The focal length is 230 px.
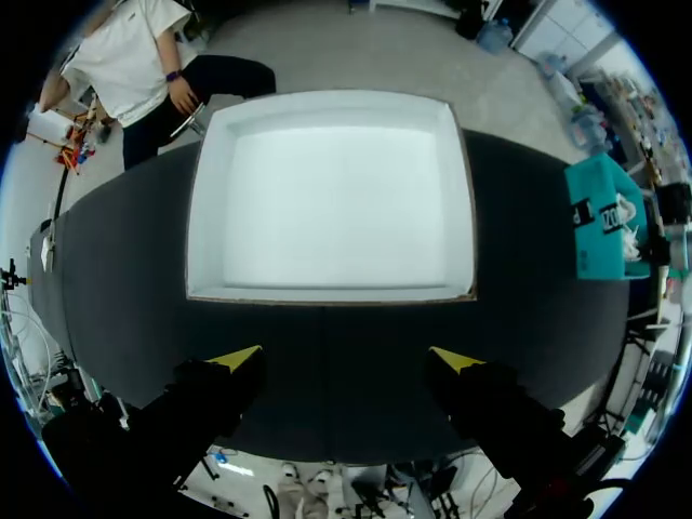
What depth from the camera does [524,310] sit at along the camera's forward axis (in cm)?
34.8

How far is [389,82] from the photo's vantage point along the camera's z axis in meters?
0.94

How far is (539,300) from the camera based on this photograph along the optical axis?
0.35 metres

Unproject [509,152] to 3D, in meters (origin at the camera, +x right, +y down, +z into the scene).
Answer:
(0.345, -0.238, 0.350)

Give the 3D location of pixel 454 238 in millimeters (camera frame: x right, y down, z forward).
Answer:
(157, -39, 306)

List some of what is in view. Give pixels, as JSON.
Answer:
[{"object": "teal shoebox", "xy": [601, 233]}]

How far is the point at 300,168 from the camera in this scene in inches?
13.67

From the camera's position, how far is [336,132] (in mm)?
347

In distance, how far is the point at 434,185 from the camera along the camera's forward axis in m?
0.35

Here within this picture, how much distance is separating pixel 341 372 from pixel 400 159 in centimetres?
36.9

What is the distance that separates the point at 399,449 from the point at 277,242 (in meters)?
0.47

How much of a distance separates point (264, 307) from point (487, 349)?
1.333 feet

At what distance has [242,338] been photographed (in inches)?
13.78

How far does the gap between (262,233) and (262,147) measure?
157 millimetres

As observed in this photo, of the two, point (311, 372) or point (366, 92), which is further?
point (311, 372)

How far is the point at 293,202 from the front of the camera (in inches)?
13.67

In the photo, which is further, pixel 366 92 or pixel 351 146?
pixel 351 146

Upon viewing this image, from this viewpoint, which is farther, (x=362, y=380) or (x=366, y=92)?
(x=362, y=380)
